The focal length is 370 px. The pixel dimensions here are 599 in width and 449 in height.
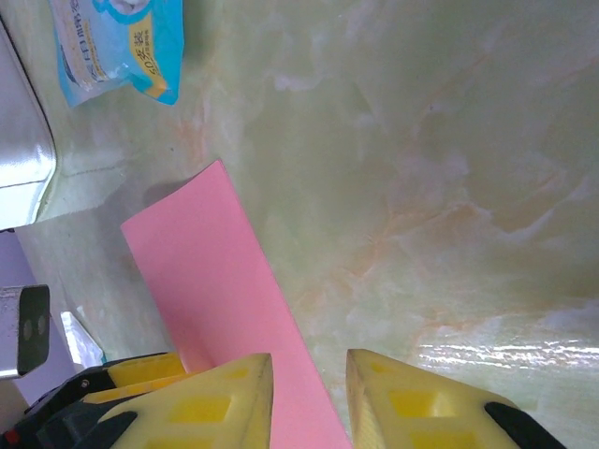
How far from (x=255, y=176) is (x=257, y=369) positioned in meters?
0.091

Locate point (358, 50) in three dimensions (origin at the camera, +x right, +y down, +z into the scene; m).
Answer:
(0.017, -0.051, 0.106)

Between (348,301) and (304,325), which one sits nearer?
(348,301)

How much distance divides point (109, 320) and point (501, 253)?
1.244 feet

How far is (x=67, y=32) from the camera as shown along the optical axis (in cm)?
19.1

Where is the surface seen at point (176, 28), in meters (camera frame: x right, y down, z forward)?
(-0.046, -0.072, 0.132)

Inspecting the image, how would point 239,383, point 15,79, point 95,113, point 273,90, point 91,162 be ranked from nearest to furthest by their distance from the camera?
1. point 239,383
2. point 273,90
3. point 95,113
4. point 91,162
5. point 15,79

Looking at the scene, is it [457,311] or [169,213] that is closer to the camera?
[457,311]

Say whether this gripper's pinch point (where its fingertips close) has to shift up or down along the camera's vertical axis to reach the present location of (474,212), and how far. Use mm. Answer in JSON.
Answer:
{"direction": "up", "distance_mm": 40}

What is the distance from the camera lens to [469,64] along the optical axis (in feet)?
0.289

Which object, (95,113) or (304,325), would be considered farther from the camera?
(95,113)

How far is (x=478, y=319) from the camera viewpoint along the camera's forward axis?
0.347 ft

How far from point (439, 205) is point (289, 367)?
111mm

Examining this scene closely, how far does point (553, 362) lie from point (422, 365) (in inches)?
1.58

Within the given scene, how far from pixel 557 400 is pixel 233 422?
9.0 centimetres

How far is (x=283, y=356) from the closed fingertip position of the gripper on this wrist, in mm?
87

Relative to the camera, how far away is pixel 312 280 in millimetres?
148

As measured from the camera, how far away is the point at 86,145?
10.59 inches

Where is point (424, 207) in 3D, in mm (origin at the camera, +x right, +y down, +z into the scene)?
(36, -5, 107)

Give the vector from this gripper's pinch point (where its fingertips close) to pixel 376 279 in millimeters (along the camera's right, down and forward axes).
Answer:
(24, -18, 33)

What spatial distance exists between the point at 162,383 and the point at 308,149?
5.62 inches

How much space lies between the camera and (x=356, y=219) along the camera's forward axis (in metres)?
0.125

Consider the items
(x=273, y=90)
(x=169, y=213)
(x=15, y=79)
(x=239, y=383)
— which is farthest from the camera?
(x=15, y=79)

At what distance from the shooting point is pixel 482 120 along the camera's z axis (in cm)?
9.0

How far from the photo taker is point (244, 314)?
0.601ft

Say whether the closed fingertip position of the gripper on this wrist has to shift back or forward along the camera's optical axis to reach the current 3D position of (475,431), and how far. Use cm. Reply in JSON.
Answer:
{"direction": "back", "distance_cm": 3.6}

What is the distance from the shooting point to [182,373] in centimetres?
22.7
